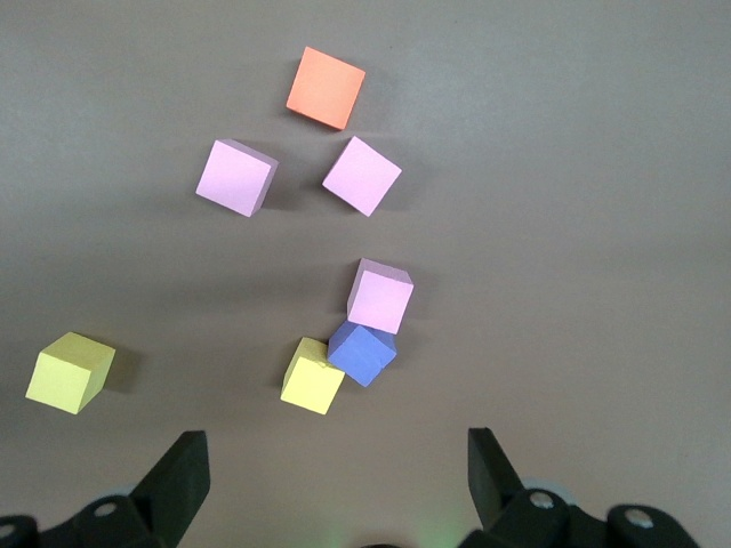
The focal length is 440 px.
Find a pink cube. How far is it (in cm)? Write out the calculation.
Position in the image: (382, 290)
Edges: (370, 326), (389, 266)
Size in pixels = √((389 - 370)² + (326 - 266)²) = 63 px
True size ≈ 7.5 cm
Distance = focal length × true size / size in pixels = 440 × 7.5 / 63 = 52.4 cm
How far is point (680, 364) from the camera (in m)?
0.607
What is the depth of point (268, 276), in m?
0.544
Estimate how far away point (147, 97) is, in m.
0.480
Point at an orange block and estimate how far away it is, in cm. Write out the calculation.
Position in the image: (326, 86)
Edges: (296, 77), (354, 100)
Size in pixels = √((354 - 296)² + (100 - 77)²) = 62 px
True size ≈ 6.0 cm
Distance = focal length × true size / size in pixels = 440 × 6.0 / 62 = 42.6 cm
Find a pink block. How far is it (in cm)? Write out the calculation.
Position in the image: (237, 176)
Edges: (206, 163), (267, 190)
Size in pixels = √((267 - 206)² + (190 - 163)²) = 67 px
True size ≈ 6.4 cm
Distance = focal length × true size / size in pixels = 440 × 6.4 / 67 = 42.0 cm
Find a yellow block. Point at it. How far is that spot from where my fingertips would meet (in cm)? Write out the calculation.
Where the fingertips would meet: at (339, 436), depth ≈ 16.4 cm
Yellow block: at (72, 368), depth ≈ 49.8 cm
Ahead = object depth - fingertip depth = 49.8 - 16.4 = 33.4 cm
Right of the fingertips ≈ -32.6 cm
Down from the fingertips ≈ 4.5 cm
Total distance = √(ahead² + right² + down²) = √(33.4² + (-32.6)² + 4.5²) = 46.9 cm
